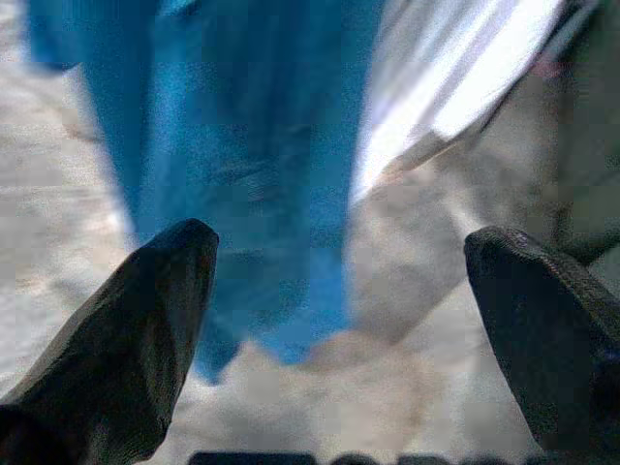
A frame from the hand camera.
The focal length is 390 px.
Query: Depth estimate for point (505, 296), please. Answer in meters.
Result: about 0.083m
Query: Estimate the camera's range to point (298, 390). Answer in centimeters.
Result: about 68.4cm
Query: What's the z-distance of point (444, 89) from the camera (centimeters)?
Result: about 58.7cm
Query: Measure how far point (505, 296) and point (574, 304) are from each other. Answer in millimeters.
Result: about 20mm
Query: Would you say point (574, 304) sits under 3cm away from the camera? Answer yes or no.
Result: no
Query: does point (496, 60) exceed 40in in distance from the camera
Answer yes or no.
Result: no
